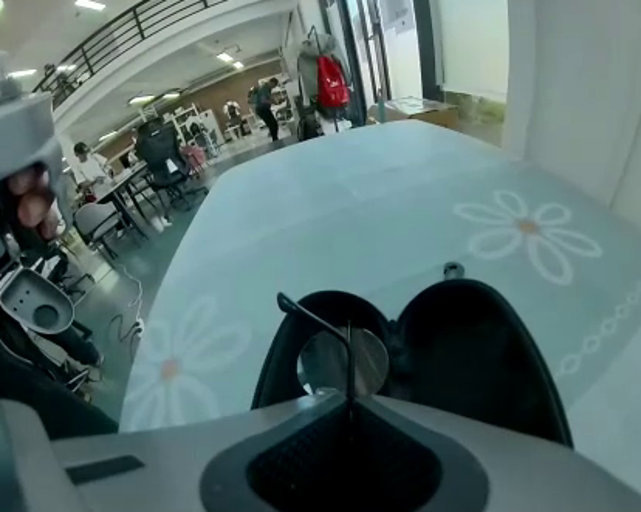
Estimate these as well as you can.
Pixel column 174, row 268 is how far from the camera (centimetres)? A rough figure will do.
32 centimetres.

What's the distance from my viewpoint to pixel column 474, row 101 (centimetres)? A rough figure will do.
110 centimetres.

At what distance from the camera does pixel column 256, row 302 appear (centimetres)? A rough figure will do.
22 centimetres.

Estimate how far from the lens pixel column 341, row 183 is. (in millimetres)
361 millimetres.

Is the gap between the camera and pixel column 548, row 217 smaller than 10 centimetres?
No.

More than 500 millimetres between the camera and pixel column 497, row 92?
Yes.

